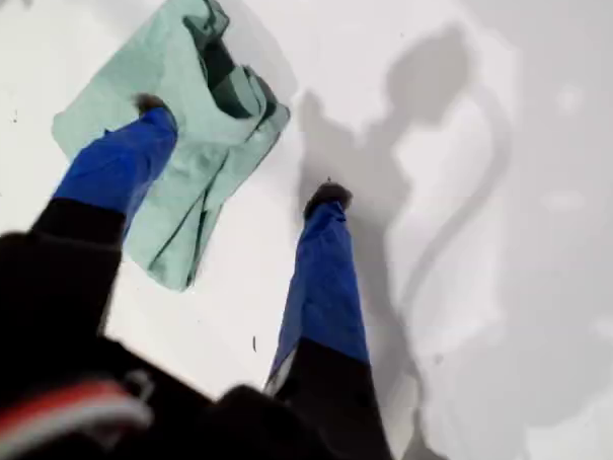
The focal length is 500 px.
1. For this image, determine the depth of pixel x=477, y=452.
I'd say 334 mm.
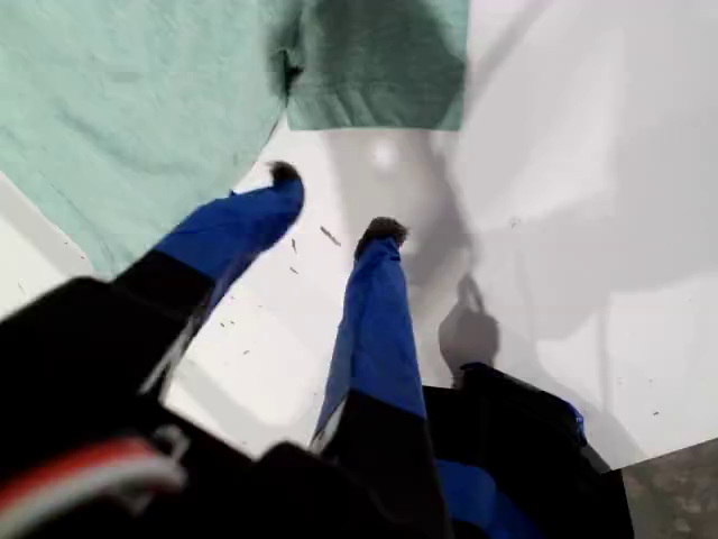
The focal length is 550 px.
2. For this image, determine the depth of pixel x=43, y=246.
I'd say 380 mm.
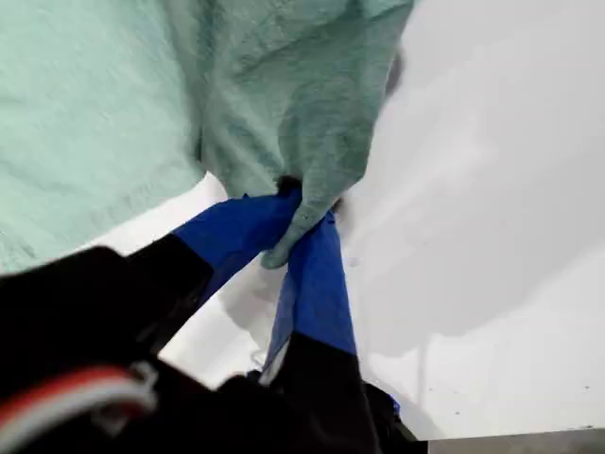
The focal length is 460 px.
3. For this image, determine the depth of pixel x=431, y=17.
I'd say 145 mm.
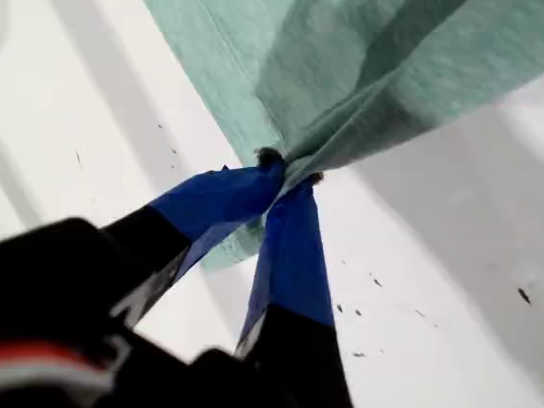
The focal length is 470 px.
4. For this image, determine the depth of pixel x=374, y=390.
I'd say 236 mm.
